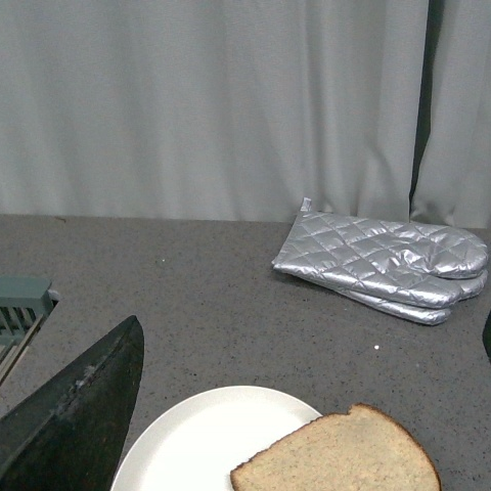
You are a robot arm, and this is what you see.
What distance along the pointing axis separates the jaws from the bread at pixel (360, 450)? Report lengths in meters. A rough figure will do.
Still 0.12 meters.
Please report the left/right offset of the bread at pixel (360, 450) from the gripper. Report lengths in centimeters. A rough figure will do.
My estimate is 6 centimeters to the right.
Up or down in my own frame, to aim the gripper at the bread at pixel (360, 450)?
Move down.
